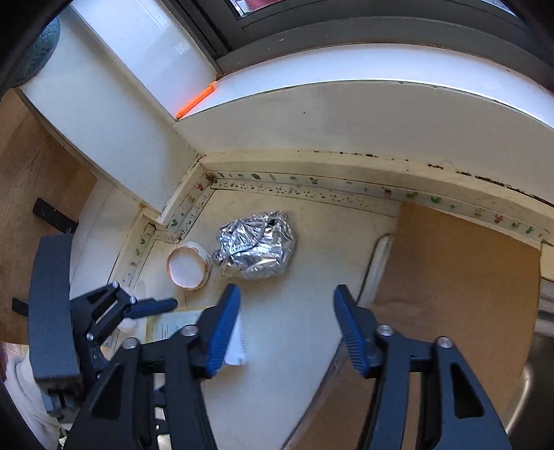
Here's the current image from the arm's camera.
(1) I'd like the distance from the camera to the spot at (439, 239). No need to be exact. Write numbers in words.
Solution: one hundred thirty-seven millimetres
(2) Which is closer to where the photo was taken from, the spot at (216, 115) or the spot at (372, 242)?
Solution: the spot at (372, 242)
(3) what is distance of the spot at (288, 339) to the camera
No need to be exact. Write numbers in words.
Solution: one hundred sixty millimetres
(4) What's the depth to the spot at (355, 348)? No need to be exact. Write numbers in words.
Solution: seventy-eight millimetres
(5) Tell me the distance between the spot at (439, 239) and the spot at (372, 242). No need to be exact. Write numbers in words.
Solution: fifty-nine millimetres
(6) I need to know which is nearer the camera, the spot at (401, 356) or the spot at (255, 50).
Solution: the spot at (401, 356)
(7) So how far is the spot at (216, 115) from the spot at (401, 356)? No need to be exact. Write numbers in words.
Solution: two hundred forty-nine millimetres
